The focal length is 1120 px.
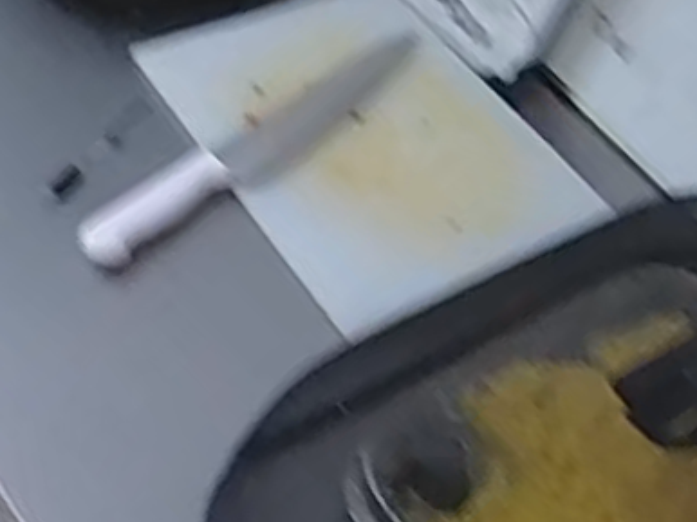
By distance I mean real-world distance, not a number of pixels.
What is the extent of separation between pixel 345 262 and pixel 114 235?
0.169 meters

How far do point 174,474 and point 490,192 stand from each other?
1.078 feet

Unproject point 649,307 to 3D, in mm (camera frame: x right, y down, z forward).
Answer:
(205, 32, 761)

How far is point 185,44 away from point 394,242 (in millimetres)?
273

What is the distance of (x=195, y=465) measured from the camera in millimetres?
738

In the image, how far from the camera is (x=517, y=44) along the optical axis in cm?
97.1

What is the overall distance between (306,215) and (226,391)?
0.525ft

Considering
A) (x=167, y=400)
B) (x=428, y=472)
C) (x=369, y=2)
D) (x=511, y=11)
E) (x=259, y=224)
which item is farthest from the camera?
(x=369, y=2)

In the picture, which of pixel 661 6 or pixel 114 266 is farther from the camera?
pixel 661 6

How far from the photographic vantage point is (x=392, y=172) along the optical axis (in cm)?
89.3

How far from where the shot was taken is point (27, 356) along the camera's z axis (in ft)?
2.491

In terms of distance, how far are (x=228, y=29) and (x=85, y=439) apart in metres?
0.416

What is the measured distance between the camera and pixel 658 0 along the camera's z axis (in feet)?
3.032

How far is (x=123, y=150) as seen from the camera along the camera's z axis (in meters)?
0.888

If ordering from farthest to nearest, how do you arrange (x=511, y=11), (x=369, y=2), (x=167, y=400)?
(x=369, y=2) → (x=511, y=11) → (x=167, y=400)

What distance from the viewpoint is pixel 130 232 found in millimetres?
820

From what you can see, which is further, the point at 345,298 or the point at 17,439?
the point at 345,298

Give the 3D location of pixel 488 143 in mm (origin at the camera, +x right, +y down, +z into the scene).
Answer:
(113, -94, 906)

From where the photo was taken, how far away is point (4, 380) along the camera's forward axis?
29.30 inches

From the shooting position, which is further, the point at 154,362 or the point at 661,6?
the point at 661,6

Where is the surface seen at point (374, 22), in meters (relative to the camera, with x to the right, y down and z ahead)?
(0.025, -0.226, 1.077)

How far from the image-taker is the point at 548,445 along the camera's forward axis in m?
0.690

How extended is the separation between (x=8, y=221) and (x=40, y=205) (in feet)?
0.086
